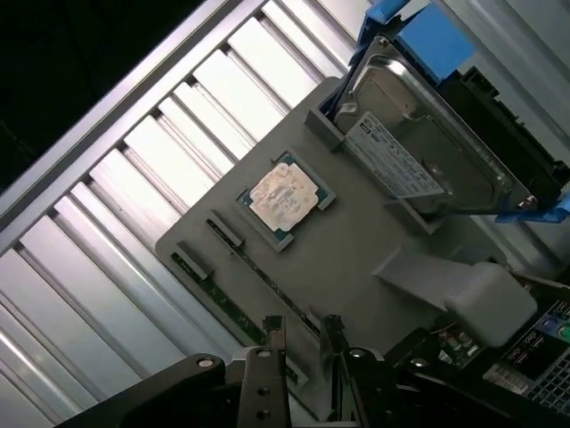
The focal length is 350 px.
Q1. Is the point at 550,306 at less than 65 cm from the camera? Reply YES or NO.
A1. YES

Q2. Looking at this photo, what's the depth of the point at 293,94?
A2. 29.3 cm

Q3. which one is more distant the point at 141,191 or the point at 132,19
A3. The point at 132,19

